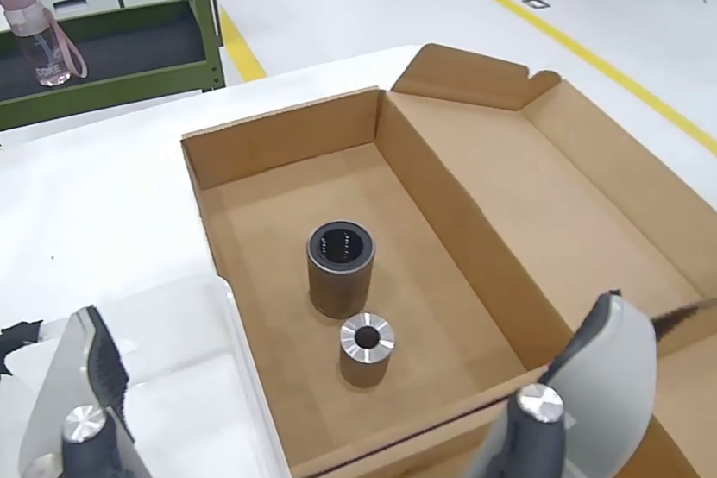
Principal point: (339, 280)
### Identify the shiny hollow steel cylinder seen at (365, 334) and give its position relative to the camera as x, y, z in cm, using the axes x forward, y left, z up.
(29.5, -2.3, -4.1)

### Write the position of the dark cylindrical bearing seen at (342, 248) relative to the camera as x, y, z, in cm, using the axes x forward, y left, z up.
(33.3, -0.8, 2.3)

